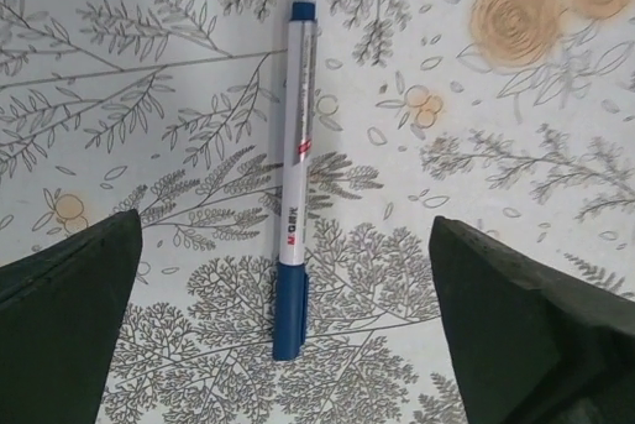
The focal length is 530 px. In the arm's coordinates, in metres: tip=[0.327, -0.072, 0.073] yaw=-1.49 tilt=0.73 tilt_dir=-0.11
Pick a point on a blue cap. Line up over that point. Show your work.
Blue cap: at (303, 10)
Spot straight below the gripper: (257, 186)
Error right in the picture ~ 0.016 m
Error up in the picture ~ 0.067 m
Picture right, in the arm's axes = (cos(yaw), sin(yaw)) = (cos(-1.49), sin(-1.49)) = (0.081, -0.997)
Picture up, in the arm's axes = (-sin(yaw), cos(yaw)) = (0.997, 0.081)
Move = error right * picture right + error up * picture up = 0.016 * (0.081, -0.997) + 0.067 * (0.997, 0.081) = (0.068, -0.011) m
New position = tip + move = (0.327, -0.072) + (0.068, -0.011) = (0.395, -0.083) m
Length of the move = sqrt(0.068**2 + (-0.011)**2) = 0.069 m
Lined up already (within 0.02 m)? 0.069 >= 0.02, so no
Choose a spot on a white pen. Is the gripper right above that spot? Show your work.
White pen: at (292, 277)
Spot straight below the gripper: (257, 186)
Error right in the picture ~ 0.012 m
Error up in the picture ~ -0.036 m
Picture right, in the arm's axes = (cos(yaw), sin(yaw)) = (cos(-1.49), sin(-1.49)) = (0.081, -0.997)
Picture up, in the arm's axes = (-sin(yaw), cos(yaw)) = (0.997, 0.081)
Move = error right * picture right + error up * picture up = 0.012 * (0.081, -0.997) + (-0.036) * (0.997, 0.081) = (-0.035, -0.015) m
New position = tip + move = (0.327, -0.072) + (-0.035, -0.015) = (0.292, -0.087) m
Length of the move = sqrt((-0.035)**2 + (-0.015)**2) = 0.038 m
Lined up (within 0.02 m)? 0.038 >= 0.02, so no
